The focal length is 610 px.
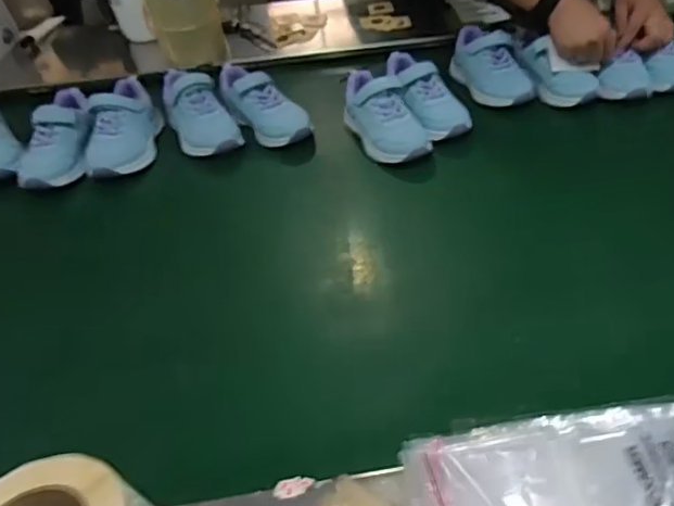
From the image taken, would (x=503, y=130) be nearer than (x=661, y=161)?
No

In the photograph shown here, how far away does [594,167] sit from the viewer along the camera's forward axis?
33.58 inches

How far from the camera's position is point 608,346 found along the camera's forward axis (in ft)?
2.664

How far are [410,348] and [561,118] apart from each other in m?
0.408

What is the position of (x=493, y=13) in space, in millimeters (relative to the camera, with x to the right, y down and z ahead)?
(279, -419, 1056)

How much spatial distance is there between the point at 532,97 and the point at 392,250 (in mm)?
303

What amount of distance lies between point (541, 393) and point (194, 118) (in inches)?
24.33

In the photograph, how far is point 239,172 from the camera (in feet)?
2.860

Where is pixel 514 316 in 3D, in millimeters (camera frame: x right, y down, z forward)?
(268, 95, 876)

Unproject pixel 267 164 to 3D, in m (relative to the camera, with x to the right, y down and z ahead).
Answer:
(-0.089, -0.122, 0.881)

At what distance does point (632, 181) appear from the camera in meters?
0.821

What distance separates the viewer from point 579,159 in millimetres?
863

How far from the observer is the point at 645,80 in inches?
32.64

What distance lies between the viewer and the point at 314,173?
89.3 cm

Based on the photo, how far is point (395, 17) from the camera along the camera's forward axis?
1.102 metres

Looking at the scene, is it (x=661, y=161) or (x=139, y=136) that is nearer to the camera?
(x=661, y=161)

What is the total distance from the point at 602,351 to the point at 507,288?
16.5 centimetres

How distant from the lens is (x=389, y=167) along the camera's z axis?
830 millimetres

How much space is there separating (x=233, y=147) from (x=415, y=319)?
13.88 inches

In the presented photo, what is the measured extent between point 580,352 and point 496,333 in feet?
0.406
